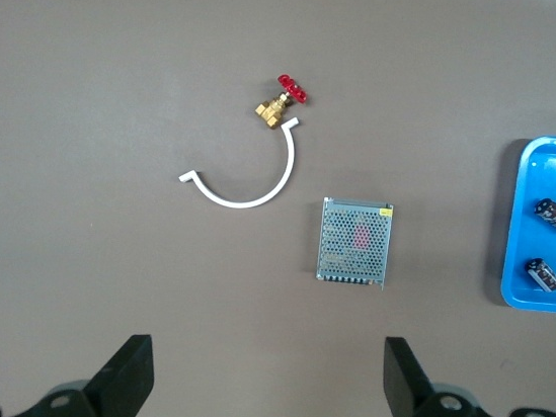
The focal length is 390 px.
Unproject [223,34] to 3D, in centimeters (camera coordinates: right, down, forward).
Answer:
(-8.2, -26.1, 59.1)

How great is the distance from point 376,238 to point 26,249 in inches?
21.90

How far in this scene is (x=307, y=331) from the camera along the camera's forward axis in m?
0.637

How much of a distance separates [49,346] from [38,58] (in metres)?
0.464

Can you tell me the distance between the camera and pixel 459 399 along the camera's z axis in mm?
103

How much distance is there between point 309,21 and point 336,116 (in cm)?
14.6

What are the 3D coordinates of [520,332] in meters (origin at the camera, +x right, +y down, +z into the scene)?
(0.394, 0.202, 0.619)

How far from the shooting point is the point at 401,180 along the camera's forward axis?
0.601m

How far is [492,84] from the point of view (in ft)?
1.895

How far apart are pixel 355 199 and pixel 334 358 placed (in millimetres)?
264

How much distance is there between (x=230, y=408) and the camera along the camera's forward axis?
660mm

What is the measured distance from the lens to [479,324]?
0.620 m

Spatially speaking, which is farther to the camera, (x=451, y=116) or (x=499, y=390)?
(x=499, y=390)

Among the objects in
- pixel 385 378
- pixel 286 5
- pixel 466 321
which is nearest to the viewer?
pixel 385 378

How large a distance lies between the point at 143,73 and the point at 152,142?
0.342 feet

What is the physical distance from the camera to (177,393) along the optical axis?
661 mm

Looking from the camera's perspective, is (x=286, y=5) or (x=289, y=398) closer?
(x=286, y=5)

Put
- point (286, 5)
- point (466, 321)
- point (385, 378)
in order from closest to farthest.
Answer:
point (385, 378)
point (286, 5)
point (466, 321)

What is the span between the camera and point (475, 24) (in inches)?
22.40

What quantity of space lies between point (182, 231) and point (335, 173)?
258 mm

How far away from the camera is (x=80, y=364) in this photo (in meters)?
0.664

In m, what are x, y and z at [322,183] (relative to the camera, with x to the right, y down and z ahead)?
(0.069, -0.038, 0.608)

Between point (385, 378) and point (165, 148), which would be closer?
point (385, 378)
